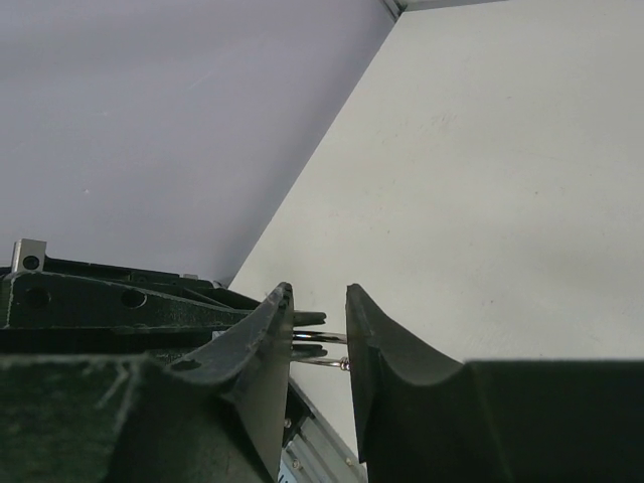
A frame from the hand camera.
For the surface at (610, 181) versus the surface at (523, 93), the deeper object is the surface at (523, 93).
Along the camera's viewing axis, the surface at (137, 305) is 16.1 cm out.
The depth of the surface at (483, 282) is 47.4 cm.
Weighing the surface at (453, 232) against the surface at (302, 22) for camera distance, the nearer is the surface at (453, 232).
